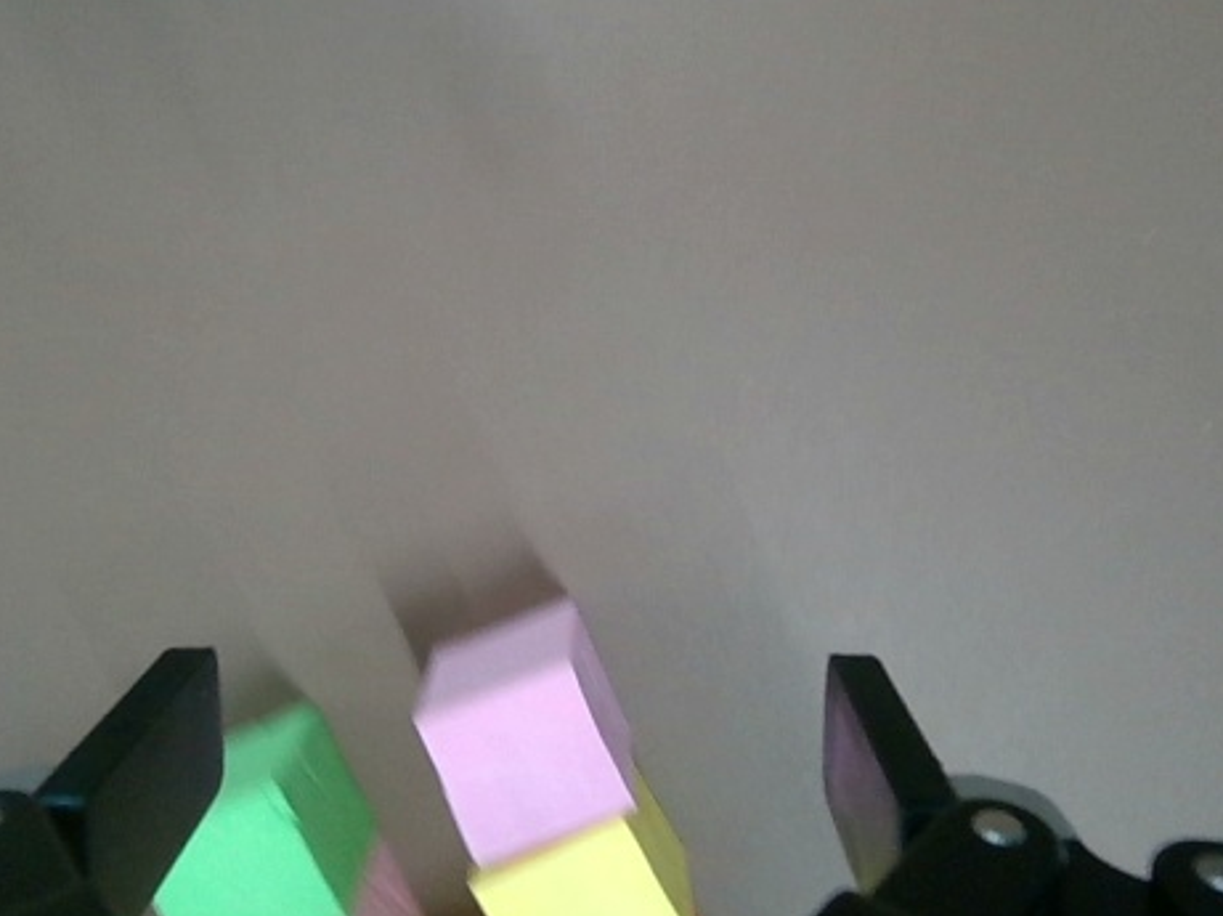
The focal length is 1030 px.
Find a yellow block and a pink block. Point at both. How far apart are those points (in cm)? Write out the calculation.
Yellow block: pixel (611, 888), depth ~ 35.8 cm
Pink block: pixel (521, 723), depth ~ 35.4 cm
Difference in the image plane ~ 6.7 cm
Depth difference = 35.8 - 35.4 = 0.4 cm
Straight-line distance = sqrt(difference in the image plane**2 + depth difference**2) = sqrt(6.7**2 + 0.4**2) = 6.7 cm
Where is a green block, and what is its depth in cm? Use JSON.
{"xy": [269, 874], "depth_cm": 36.5}
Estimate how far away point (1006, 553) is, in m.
0.418
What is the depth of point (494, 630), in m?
0.419
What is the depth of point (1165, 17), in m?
0.393
